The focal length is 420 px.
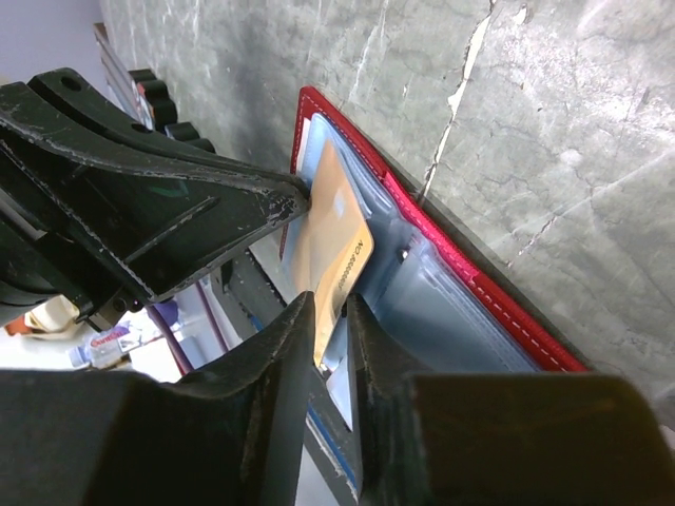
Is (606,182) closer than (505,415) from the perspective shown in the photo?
No

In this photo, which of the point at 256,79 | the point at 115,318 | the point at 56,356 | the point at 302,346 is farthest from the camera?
the point at 56,356

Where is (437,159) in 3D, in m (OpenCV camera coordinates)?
(0.026, -0.026, 0.119)

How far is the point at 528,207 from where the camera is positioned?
0.100 meters

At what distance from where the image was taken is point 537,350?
10.5cm

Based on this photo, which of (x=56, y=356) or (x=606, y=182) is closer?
(x=606, y=182)

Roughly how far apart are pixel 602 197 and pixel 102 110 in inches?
7.36

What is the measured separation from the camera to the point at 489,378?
3.3cm

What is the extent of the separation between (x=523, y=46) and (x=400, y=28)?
0.130ft

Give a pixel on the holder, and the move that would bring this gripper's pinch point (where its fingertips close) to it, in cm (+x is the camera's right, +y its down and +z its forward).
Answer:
(464, 264), offset (3.9, -1.5, -3.3)

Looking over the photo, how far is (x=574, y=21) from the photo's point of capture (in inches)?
3.10

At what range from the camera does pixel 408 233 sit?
0.431 ft

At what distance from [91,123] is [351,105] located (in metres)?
0.108

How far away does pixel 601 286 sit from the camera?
91 millimetres

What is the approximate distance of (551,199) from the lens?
94mm

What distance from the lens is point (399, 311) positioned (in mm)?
144

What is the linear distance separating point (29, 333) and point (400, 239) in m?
3.218

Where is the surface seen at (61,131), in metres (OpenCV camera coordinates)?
(-0.106, -0.045, 0.153)
